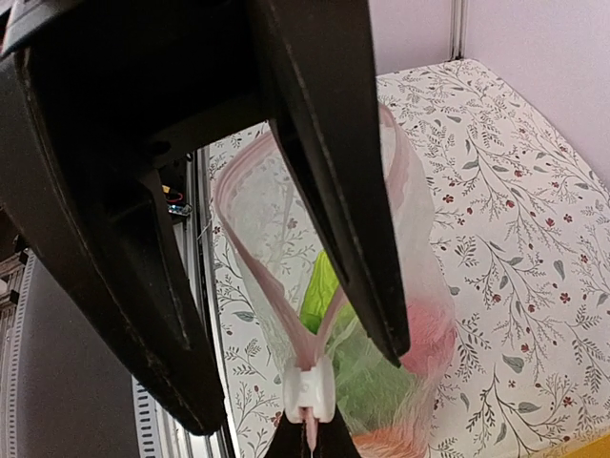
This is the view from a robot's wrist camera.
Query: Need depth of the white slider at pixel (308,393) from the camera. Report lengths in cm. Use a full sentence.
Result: The range from the camera to the white slider at pixel (308,393) is 8.2 cm.
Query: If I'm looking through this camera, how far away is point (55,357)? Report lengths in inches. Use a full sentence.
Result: Measured from the camera, point (55,357) is 17.3 in away.
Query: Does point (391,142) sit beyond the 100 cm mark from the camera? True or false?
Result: false
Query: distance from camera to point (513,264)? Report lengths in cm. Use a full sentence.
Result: Point (513,264) has a depth from the camera of 39.0 cm.
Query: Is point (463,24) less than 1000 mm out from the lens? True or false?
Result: true
